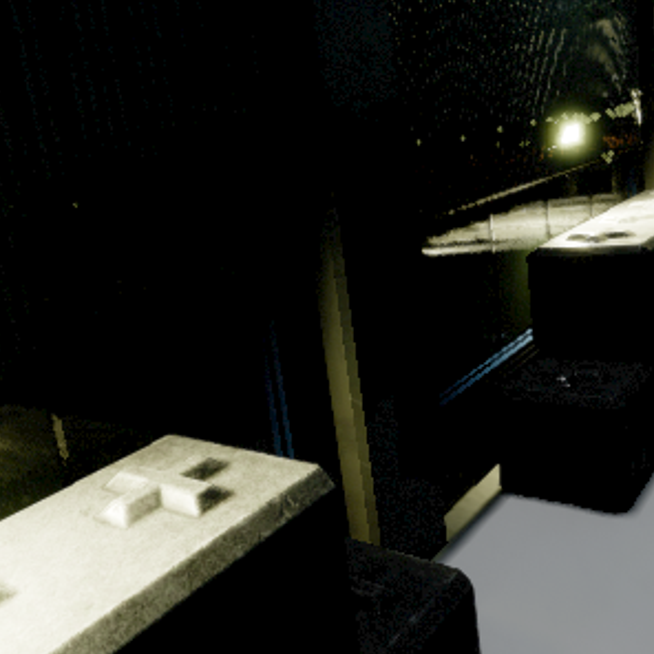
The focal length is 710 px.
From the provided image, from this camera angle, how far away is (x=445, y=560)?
561cm

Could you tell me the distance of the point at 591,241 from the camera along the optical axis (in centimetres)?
683

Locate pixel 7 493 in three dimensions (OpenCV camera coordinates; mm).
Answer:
(-1452, 760, 3008)

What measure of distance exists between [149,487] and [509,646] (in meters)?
3.00

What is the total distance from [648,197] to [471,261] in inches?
141

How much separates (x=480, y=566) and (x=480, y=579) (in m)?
0.18

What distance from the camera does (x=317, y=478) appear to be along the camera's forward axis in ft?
9.01

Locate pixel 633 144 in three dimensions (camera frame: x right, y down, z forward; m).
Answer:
(4.04, -2.50, 10.56)

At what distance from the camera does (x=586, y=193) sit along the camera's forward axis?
9.44m

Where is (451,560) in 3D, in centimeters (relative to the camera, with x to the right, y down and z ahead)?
(87, 175, 560)

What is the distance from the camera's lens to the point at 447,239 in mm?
6453

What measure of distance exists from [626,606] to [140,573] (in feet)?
12.7

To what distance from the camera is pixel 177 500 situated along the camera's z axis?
8.38 ft

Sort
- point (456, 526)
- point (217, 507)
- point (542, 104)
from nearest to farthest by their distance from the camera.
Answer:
point (217, 507), point (456, 526), point (542, 104)

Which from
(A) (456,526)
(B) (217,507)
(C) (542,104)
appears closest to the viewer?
(B) (217,507)

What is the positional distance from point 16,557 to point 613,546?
15.1 feet

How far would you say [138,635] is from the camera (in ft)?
6.47

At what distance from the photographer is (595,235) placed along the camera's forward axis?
687 centimetres

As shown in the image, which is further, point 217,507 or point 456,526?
point 456,526

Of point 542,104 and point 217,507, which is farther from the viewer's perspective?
point 542,104

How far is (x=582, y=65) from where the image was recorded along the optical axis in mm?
8783

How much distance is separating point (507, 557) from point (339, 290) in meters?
2.50
